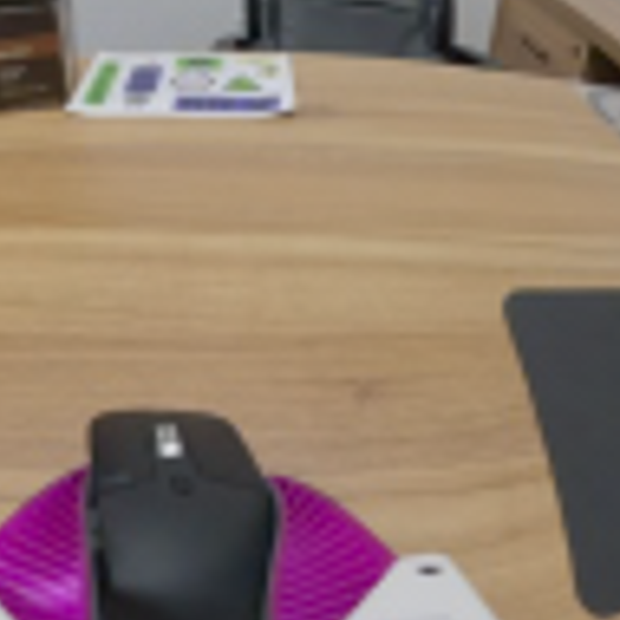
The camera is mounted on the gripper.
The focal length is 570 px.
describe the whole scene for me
A light wood-grain table fills most of the view, with a flat white item printed in green and purple near its far edge and a dark grey panel or mat on the right. A black device sits over a ribbed magenta piece at the bottom, next to a white part. Behind the table are a dark chair and a wooden drawer unit.
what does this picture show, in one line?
A blurry wrist-camera view across a mostly clear wooden table, with black, magenta and white parts in the foreground and a chair behind.
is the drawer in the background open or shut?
Looks shut
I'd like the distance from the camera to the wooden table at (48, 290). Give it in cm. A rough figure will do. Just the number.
30
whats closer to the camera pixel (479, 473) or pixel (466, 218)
pixel (479, 473)
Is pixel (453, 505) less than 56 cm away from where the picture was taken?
Yes.
